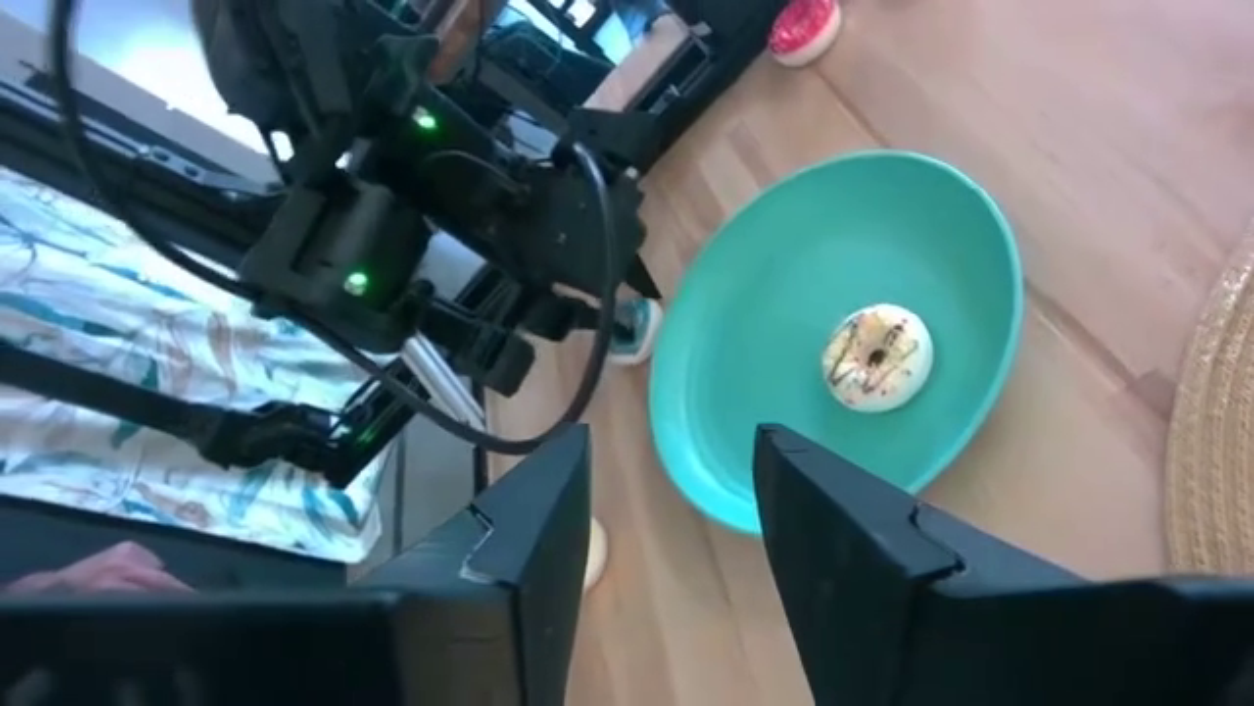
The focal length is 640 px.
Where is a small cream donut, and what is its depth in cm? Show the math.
Position in the image: (876, 355)
Endpoints: (823, 357), (931, 357)
Span in pixels = 931 − 823 = 108 px
Actual span ≈ 4.5 cm
Distance from the camera = focal length × actual span ÷ span in pixels = 640 × 4.5 ÷ 108 = 26.7 cm
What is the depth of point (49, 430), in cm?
211.9
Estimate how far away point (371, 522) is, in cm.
271.7
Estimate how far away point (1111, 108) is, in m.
0.263
